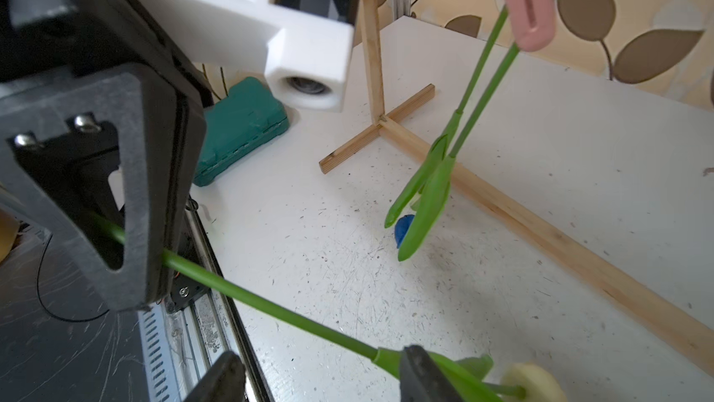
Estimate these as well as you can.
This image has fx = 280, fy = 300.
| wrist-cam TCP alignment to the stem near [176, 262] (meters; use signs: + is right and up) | [-0.06, +0.02] |
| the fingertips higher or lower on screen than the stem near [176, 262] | lower |
